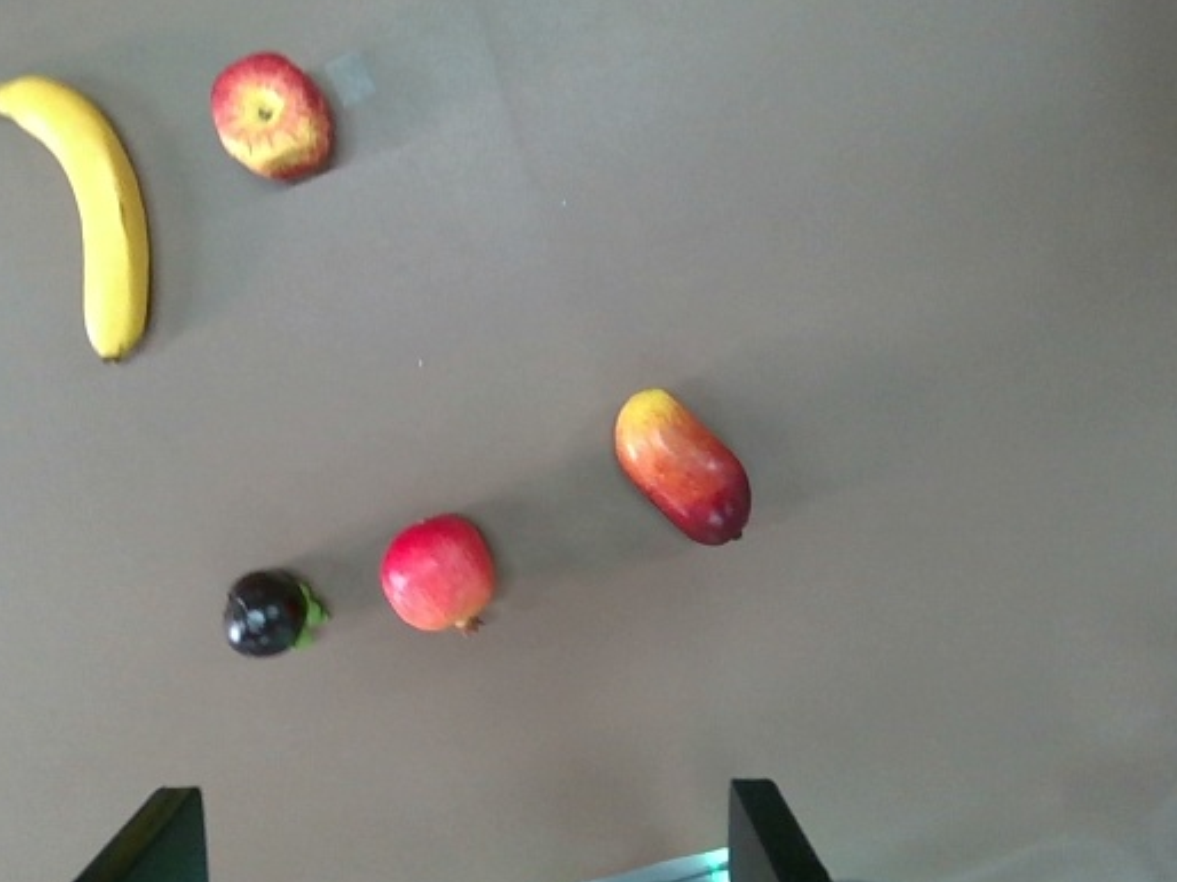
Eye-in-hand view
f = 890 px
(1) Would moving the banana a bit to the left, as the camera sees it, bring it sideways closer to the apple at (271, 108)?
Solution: no
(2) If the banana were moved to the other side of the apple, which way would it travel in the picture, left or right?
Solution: right
